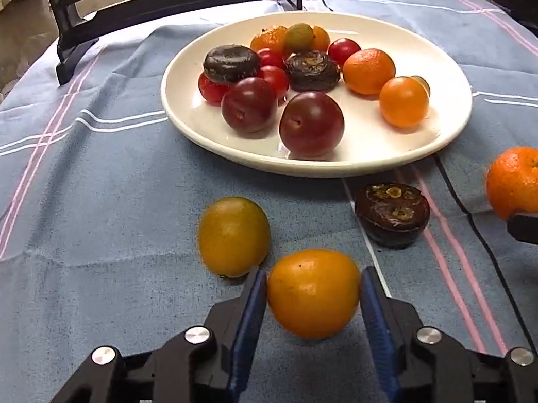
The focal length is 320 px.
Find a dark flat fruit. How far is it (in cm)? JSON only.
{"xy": [392, 213], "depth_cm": 16.3}
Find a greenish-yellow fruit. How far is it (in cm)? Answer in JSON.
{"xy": [233, 237], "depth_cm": 14.0}
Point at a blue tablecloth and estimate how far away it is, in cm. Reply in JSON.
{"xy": [59, 219], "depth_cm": 16.8}
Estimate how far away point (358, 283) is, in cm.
12.0
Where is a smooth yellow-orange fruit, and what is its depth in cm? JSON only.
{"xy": [314, 293], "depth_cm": 11.0}
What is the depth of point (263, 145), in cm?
21.3
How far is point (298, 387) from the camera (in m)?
0.125
